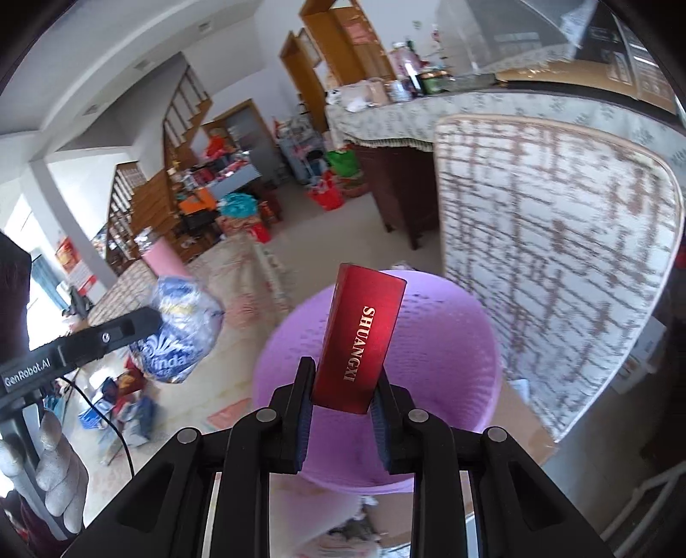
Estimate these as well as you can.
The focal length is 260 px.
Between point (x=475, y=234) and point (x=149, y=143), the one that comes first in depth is point (x=475, y=234).
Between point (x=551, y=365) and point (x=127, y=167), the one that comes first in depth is point (x=551, y=365).
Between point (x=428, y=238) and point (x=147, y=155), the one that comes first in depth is point (x=428, y=238).
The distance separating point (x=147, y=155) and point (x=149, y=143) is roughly 0.27 metres.
